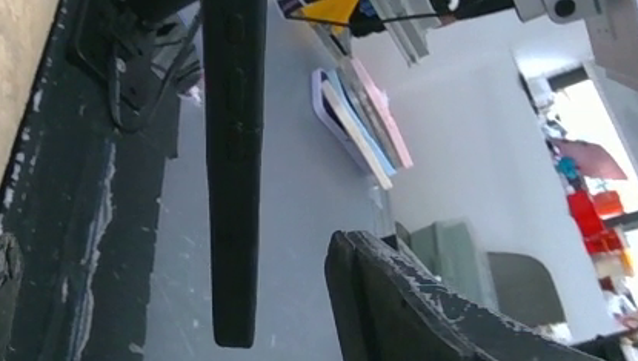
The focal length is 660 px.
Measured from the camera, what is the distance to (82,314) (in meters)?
0.34

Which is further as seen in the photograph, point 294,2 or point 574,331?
point 574,331

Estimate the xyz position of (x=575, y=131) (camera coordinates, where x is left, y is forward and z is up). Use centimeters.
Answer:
(-110.9, 307.4, 22.3)

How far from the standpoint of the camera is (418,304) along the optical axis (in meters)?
0.11

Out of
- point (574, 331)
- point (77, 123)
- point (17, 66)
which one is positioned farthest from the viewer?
point (574, 331)

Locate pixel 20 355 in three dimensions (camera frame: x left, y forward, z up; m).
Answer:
(0.139, 0.296, -0.082)

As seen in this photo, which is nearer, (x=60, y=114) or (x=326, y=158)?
(x=60, y=114)

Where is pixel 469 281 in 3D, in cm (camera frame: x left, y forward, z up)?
(-46.8, 222.2, -31.9)

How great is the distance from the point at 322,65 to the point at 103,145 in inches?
20.07

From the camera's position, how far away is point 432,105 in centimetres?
319.3

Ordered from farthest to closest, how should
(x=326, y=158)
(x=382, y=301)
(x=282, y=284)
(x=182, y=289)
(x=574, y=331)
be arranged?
(x=574, y=331)
(x=326, y=158)
(x=282, y=284)
(x=182, y=289)
(x=382, y=301)

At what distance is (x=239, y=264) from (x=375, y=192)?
2.430 feet

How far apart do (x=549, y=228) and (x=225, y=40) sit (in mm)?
2725

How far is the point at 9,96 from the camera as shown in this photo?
345mm

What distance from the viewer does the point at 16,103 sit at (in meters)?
0.35

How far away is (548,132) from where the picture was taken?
3.00 meters

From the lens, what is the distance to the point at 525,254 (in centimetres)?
258.6

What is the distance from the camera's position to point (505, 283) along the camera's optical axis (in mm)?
2438

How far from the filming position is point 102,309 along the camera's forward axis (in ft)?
1.15

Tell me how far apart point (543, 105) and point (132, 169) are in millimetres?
2945

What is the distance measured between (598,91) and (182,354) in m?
3.06

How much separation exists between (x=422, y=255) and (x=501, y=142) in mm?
863

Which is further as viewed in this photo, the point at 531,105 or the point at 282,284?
the point at 531,105
